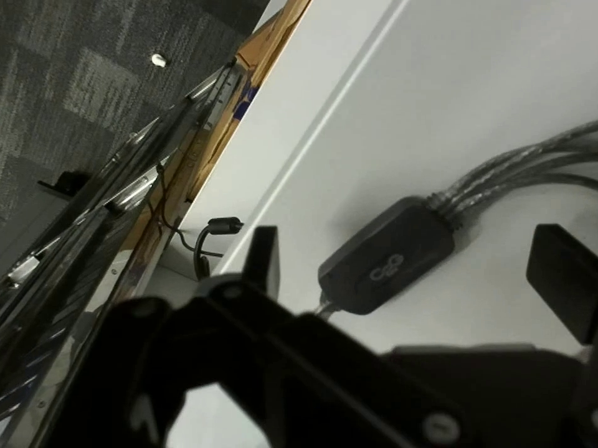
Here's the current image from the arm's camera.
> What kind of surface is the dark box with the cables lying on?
A smooth white surface
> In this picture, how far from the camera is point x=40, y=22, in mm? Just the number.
1510
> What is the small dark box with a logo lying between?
The gripper's black fingers
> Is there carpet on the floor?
Yes, grey carpet
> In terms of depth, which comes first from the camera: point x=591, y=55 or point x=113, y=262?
point x=591, y=55
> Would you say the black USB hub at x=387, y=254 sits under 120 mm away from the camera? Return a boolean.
False
